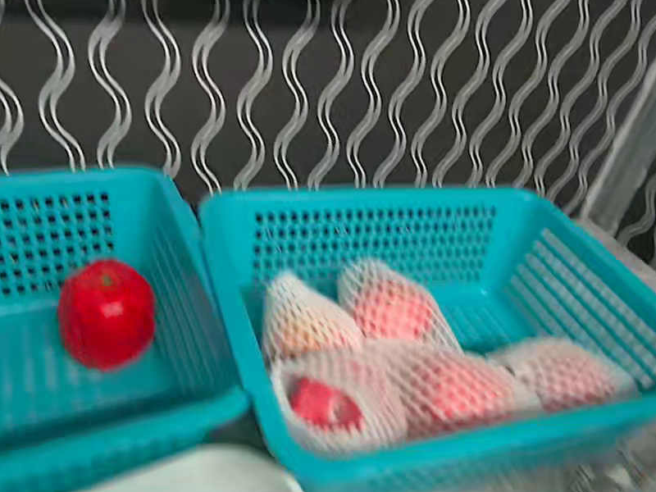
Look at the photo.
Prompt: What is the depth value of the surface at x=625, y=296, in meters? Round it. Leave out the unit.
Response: 0.47

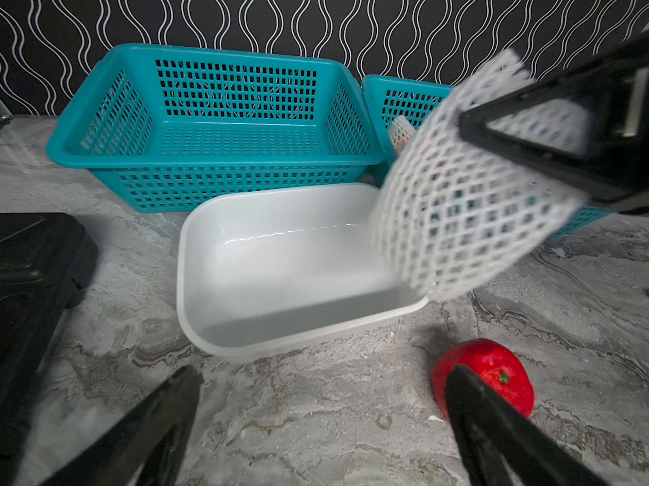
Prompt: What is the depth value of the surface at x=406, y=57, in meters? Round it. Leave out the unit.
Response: 0.48

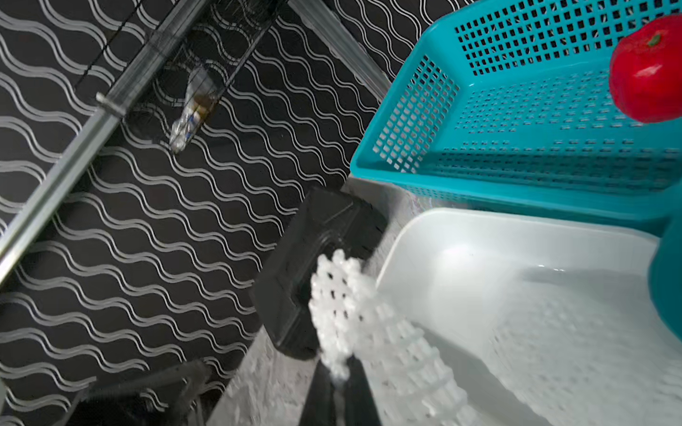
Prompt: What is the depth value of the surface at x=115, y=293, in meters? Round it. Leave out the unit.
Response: 0.55

